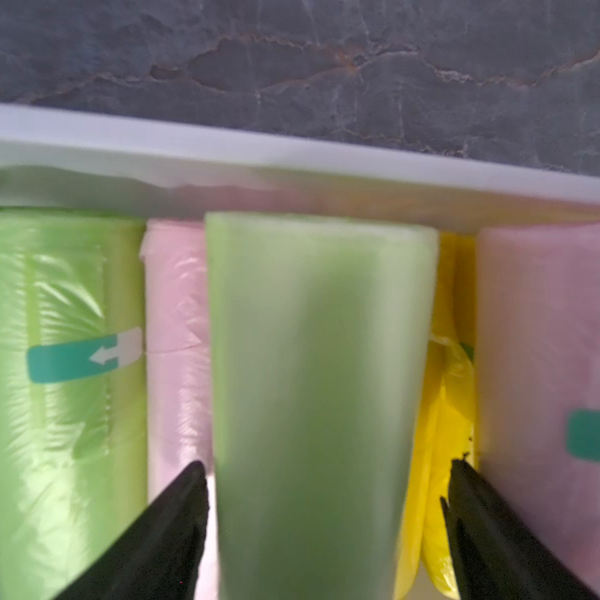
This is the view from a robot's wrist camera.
Question: Is the yellow roll at <447, 405> within a radius of 80 mm around the gripper fingertips?
Answer: yes

